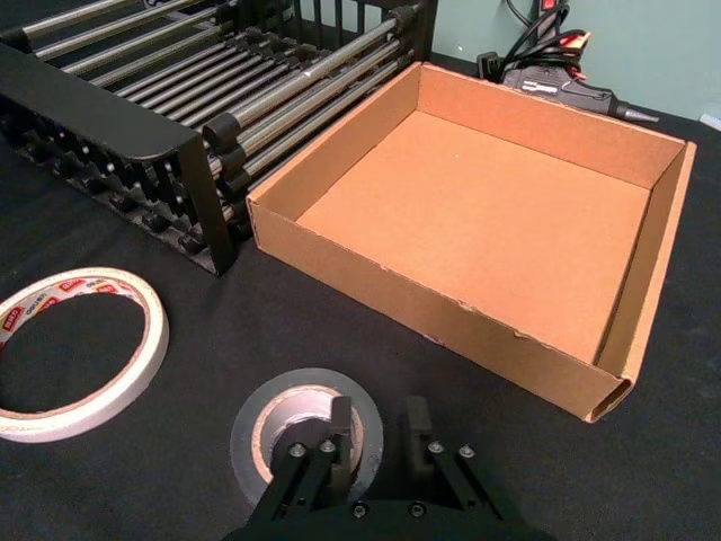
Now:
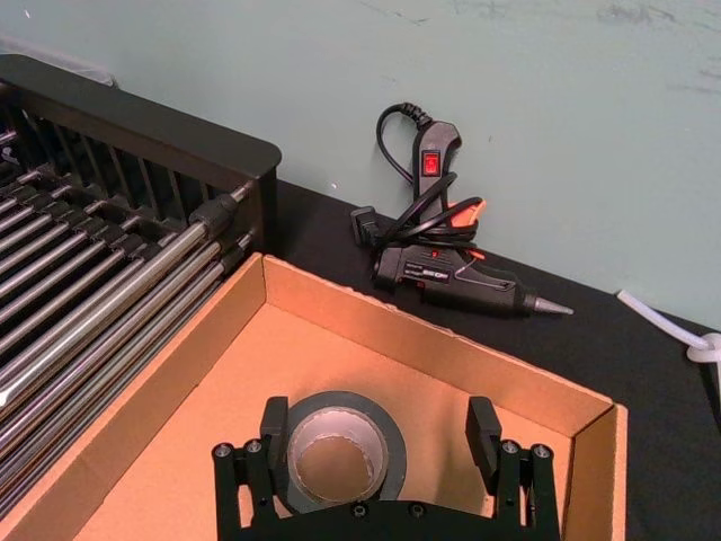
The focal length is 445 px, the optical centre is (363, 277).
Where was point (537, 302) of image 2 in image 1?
[628, 112]
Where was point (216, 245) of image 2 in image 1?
[397, 43]
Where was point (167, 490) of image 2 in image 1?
[365, 189]
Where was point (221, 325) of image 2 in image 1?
[394, 104]
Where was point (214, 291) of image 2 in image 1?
[390, 79]
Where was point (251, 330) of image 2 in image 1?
[408, 123]
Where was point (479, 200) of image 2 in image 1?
[584, 32]
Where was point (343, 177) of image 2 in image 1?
[469, 37]
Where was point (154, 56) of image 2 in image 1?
out of view
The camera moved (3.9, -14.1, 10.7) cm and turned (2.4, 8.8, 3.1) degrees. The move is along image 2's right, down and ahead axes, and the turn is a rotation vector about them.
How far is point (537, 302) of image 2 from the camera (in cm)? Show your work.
In image 1: (628, 112)
Lens distortion: small
With the camera's turn undone = (628, 112) rotated by (-2.4, -8.8, -3.1) degrees = (532, 133)
Parallax in y = 133 - 302 = -169 px
Pixels from centre = 133 - 277 = -144 px
Depth = (focal length × move down - pixels from centre × move ahead) / parallax = (445 × (-14.1) - (-144) × 10.7) / (-169) = (-6274.5 - (-1540.8)) / (-169) = -4733.7 / (-169) = 28.0 cm
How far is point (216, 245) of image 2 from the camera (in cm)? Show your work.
In image 1: (397, 43)
Lens distortion: small
With the camera's turn undone = (397, 43) rotated by (-2.4, -8.8, -3.1) degrees = (317, 66)
Parallax in y = 66 - 245 = -179 px
Pixels from centre = 66 - 277 = -211 px
Depth = (focal length × move down - pixels from centre × move ahead) / parallax = (445 × (-14.1) - (-211) × 10.7) / (-179) = (-6274.5 - (-2257.7)) / (-179) = -4016.8 / (-179) = 22.4 cm
